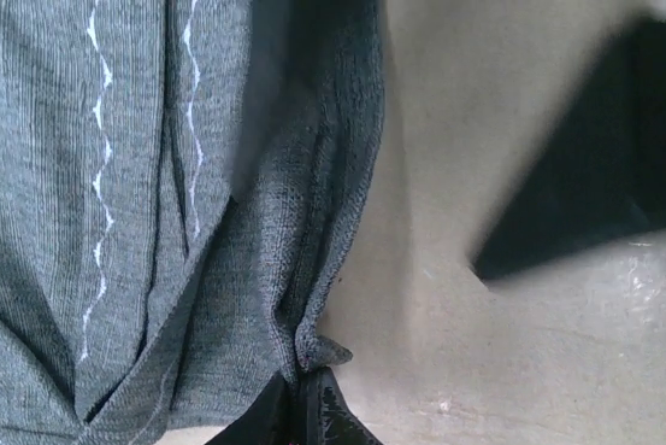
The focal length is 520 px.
the cloth at pixel 135,288 depth from viewpoint (centimetres):
17.1
lateral move to align with the cloth at pixel 135,288 (centimetres; positive means left):
5.8
